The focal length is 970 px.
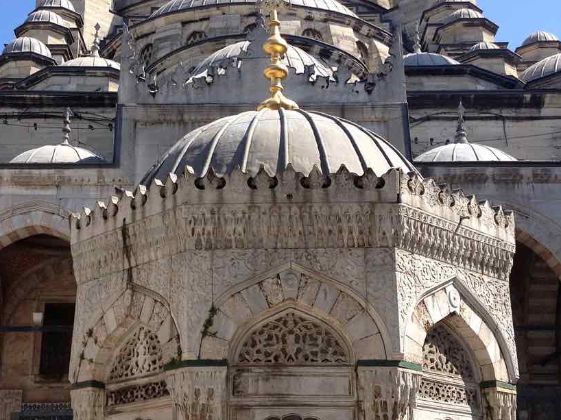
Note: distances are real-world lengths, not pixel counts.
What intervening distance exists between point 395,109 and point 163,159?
843cm

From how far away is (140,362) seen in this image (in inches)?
176

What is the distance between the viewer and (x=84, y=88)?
18.8 metres

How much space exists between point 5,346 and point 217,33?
7743 mm

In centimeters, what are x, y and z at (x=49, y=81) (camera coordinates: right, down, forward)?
(-456, -255, 1900)

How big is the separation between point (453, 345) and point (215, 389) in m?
1.22

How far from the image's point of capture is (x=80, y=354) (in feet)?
15.1

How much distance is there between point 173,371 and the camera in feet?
13.4

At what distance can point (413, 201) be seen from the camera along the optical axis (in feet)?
14.2

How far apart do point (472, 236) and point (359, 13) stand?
19.2 m

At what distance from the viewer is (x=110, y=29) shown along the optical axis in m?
23.9

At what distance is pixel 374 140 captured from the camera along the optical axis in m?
5.13

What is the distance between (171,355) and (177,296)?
258mm

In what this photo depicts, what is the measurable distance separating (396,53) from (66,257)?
5.78 metres

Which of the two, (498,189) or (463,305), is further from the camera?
(498,189)

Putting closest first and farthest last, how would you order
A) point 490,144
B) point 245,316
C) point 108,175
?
point 245,316 → point 108,175 → point 490,144

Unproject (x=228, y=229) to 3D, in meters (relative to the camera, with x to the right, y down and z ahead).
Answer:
(-0.23, 0.08, 4.22)

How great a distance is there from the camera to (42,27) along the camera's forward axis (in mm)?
22395

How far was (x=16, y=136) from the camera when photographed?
16834 millimetres

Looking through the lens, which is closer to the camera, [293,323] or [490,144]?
[293,323]

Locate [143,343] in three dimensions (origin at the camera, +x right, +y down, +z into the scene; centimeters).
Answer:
(-63, 62, 449)

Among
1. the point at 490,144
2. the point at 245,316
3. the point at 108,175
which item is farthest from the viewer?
the point at 490,144
